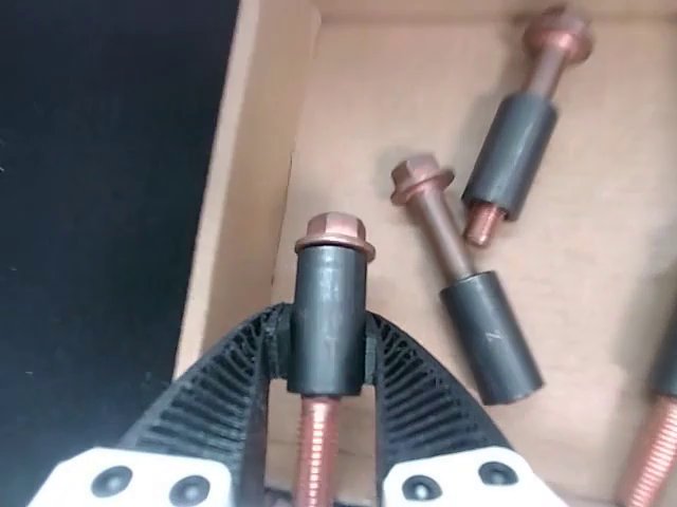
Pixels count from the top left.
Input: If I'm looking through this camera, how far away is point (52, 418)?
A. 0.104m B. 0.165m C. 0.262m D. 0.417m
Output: B
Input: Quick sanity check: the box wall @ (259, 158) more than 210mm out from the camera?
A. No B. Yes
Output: A
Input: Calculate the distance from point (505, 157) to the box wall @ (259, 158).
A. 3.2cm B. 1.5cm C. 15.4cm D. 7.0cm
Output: D
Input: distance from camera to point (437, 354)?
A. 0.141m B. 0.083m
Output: A
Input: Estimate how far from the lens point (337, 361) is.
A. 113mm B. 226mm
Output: A
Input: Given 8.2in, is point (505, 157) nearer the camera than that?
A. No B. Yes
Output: B
